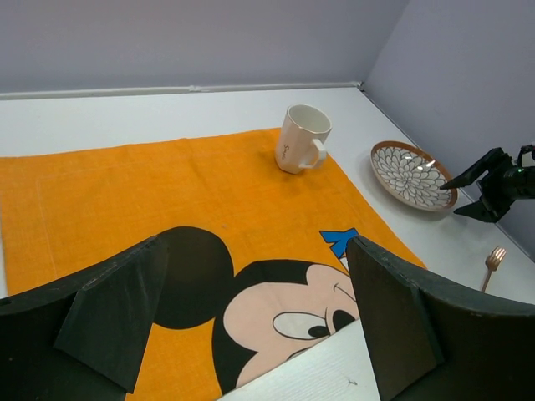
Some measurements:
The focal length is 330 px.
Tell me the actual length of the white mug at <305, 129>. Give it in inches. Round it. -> 5 in.
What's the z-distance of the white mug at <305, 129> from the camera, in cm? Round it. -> 54 cm.
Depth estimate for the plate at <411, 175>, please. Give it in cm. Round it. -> 74 cm.
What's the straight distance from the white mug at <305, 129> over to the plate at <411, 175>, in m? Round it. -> 0.33 m.
